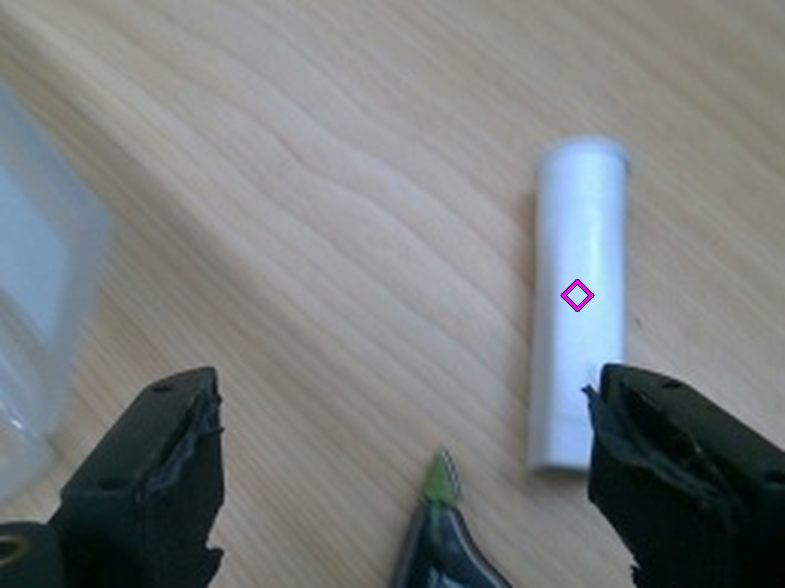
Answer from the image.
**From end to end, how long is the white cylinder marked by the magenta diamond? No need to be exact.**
9 centimetres, roughly.

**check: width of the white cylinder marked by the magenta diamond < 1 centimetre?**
no

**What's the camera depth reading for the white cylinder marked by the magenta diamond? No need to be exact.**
I'd estimate 17 centimetres.

